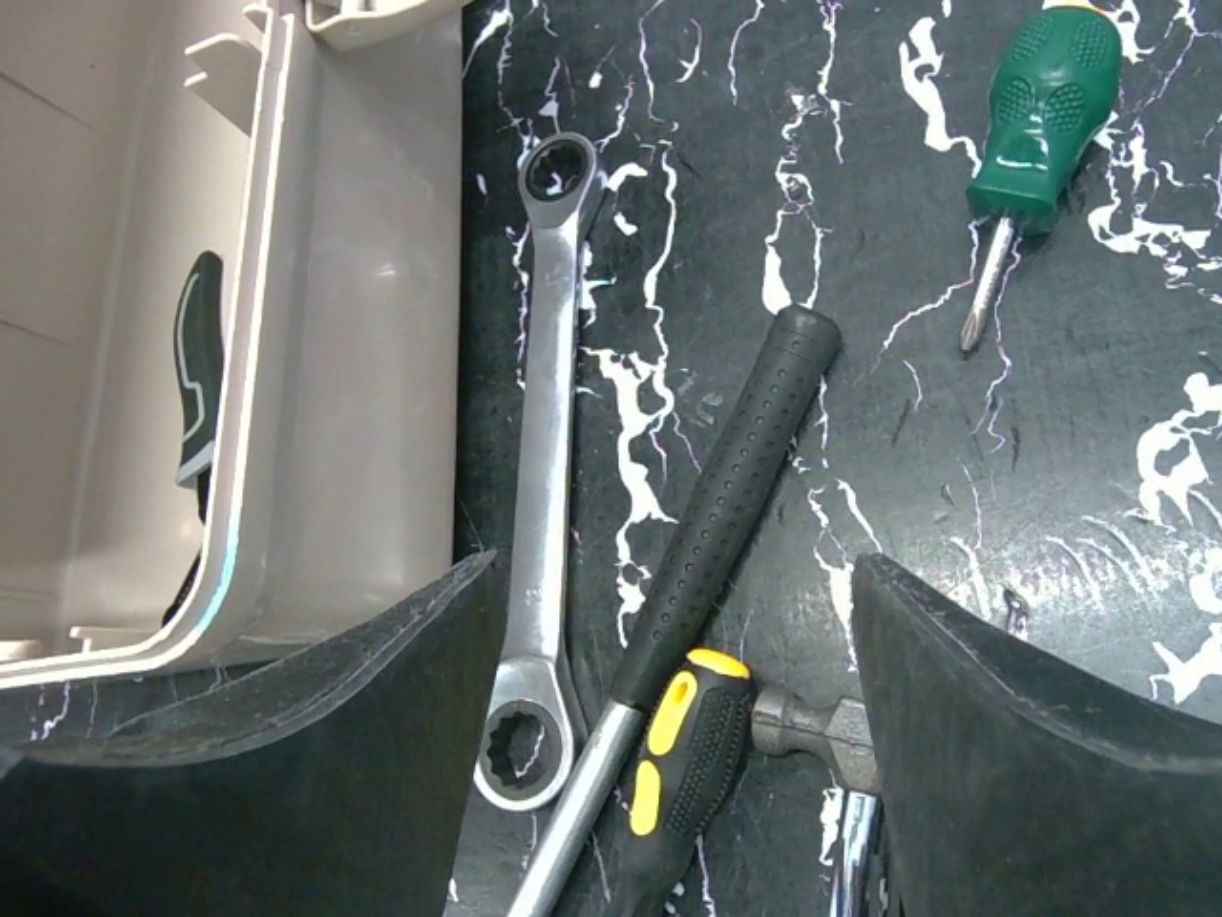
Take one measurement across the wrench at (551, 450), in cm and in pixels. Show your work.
True size ≈ 22.9 cm
Opposite edges: (525, 811), (575, 135)
Apparent size = √((575 − 525)² + (811 − 135)²) = 678 px
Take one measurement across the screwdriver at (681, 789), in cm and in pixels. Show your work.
True size ≈ 2.5 cm
Opposite edges: (635, 772), (720, 805)
Apparent size = √((720 − 635)² + (805 − 772)²) = 91 px
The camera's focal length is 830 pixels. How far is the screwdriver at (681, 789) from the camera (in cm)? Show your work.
Depth = focal length × true size / apparent size = 830 × 2.5 / 91 = 22.8 cm
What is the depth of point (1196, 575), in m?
0.208
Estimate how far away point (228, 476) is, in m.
0.178
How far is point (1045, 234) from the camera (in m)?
0.243
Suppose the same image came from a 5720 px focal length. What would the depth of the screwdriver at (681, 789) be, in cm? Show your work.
Depth = focal length × true size / apparent size = 5720 × 2.5 / 91 = 157.1 cm
